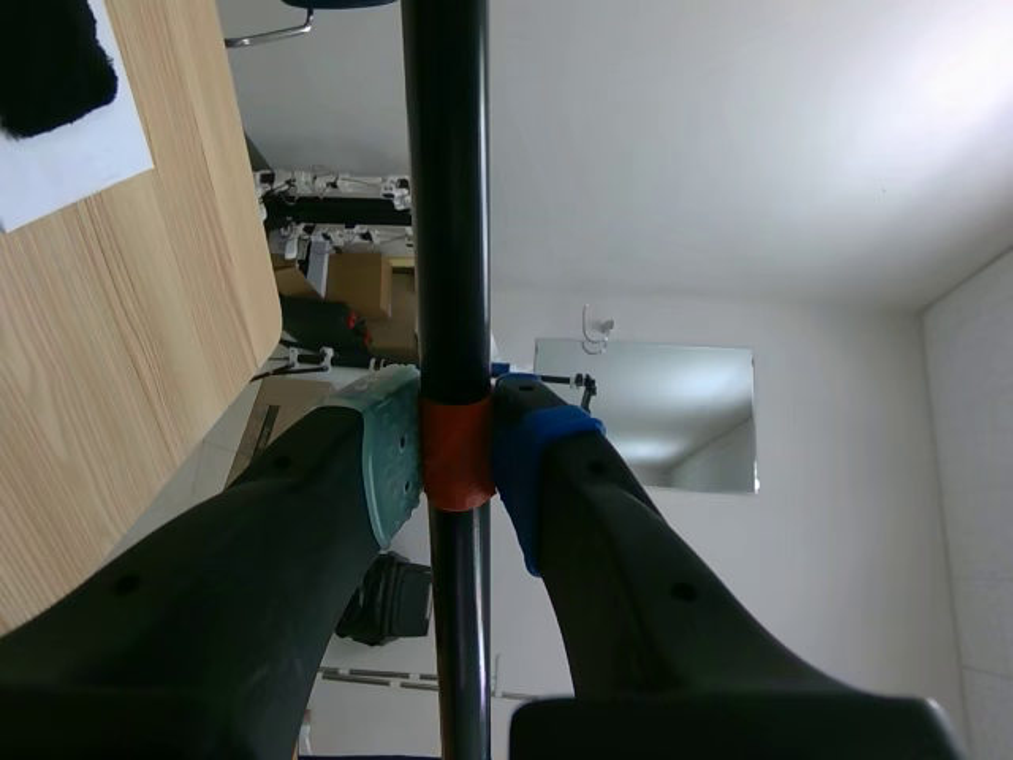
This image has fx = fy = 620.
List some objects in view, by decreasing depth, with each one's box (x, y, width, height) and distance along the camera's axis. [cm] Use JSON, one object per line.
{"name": "rectangular mirror", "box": [535, 339, 223, 155], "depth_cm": 270.0}
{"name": "cardboard box", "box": [369, 272, 49, 84], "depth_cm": 259.3}
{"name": "cardboard box", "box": [324, 252, 69, 69], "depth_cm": 242.5}
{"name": "black bag", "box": [279, 296, 91, 60], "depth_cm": 227.5}
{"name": "cardboard box", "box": [274, 266, 47, 35], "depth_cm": 223.1}
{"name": "cardboard box", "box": [228, 377, 106, 106], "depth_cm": 218.3}
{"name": "white paper sheet", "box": [0, 0, 152, 233], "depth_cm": 27.3}
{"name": "black fuzzy cloth", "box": [0, 0, 119, 138], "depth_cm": 26.6}

